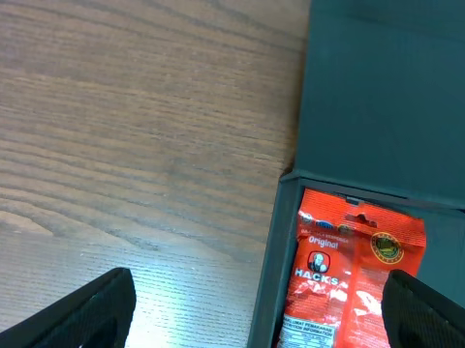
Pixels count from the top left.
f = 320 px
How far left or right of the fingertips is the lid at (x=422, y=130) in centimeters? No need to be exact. Right by 13 cm.
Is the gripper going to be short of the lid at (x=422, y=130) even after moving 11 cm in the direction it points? Yes.
